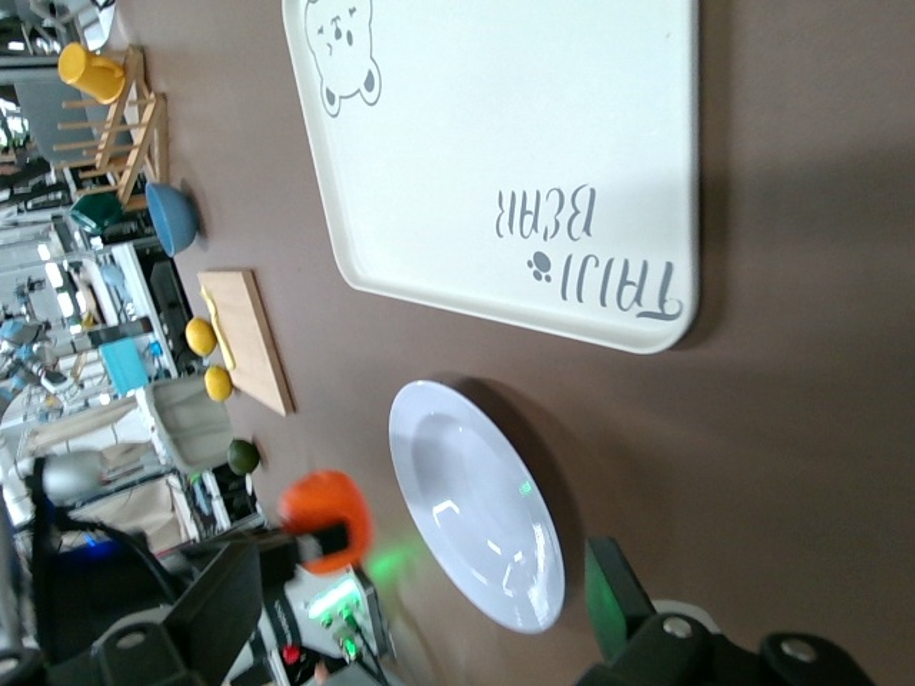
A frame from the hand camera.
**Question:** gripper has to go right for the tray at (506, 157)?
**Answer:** Yes.

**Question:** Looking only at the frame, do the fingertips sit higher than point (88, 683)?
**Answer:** Yes.

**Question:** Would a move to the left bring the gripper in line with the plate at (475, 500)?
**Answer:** No.

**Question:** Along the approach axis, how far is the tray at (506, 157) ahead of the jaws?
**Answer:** ~188 millimetres.

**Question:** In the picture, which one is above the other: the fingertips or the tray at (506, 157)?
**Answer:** The tray at (506, 157).

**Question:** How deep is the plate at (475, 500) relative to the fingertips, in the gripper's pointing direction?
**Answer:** ~312 millimetres.

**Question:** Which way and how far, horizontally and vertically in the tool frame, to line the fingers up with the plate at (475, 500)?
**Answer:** Right: 26 millimetres; down: 114 millimetres.

